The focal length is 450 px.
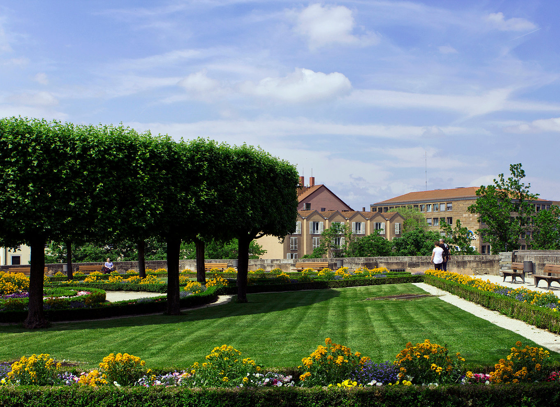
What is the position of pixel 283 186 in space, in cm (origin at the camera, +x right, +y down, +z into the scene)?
(16, -72, 1870)

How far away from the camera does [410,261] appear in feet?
101

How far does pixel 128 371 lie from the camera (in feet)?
21.5

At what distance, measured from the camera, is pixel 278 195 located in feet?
59.7

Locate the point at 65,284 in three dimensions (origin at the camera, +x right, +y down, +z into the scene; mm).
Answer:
(-11088, 4191, 23469)

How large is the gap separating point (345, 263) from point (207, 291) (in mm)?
14219

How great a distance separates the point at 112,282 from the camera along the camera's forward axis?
25.0 metres

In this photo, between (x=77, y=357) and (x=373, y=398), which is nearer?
(x=373, y=398)

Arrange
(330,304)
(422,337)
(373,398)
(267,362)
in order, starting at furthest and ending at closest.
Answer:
(330,304)
(422,337)
(267,362)
(373,398)

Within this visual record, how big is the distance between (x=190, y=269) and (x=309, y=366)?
2759 cm

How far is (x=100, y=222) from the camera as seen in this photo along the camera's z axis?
12992mm

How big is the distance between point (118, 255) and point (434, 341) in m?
40.7

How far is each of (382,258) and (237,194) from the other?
59.4 ft

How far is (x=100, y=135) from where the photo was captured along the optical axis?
13.2 m

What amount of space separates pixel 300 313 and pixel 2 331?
8285 millimetres

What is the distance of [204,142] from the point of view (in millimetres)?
15250

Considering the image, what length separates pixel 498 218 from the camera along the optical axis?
1393 inches

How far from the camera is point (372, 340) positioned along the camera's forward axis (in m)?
9.20

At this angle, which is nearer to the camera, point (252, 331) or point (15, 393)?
point (15, 393)

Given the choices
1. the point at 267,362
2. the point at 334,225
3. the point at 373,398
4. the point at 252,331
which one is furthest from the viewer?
the point at 334,225

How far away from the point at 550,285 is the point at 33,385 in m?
20.8

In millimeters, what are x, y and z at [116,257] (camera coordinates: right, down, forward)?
(-16062, 5354, 44688)

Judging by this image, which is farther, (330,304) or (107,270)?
(107,270)
